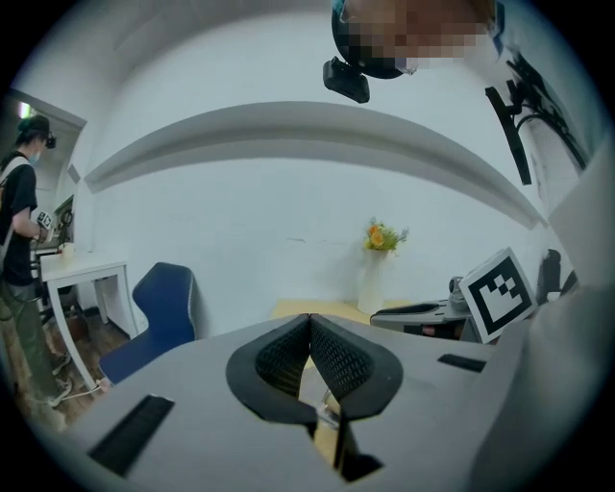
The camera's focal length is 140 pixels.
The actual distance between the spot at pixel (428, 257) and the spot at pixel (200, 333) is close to 133cm.
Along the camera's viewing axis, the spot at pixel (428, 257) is 63cm out.
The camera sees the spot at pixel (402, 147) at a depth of 60cm.
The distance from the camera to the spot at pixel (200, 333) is 65cm.
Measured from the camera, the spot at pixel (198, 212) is 63cm away.
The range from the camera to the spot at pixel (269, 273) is 64cm.
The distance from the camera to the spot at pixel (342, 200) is 62cm.
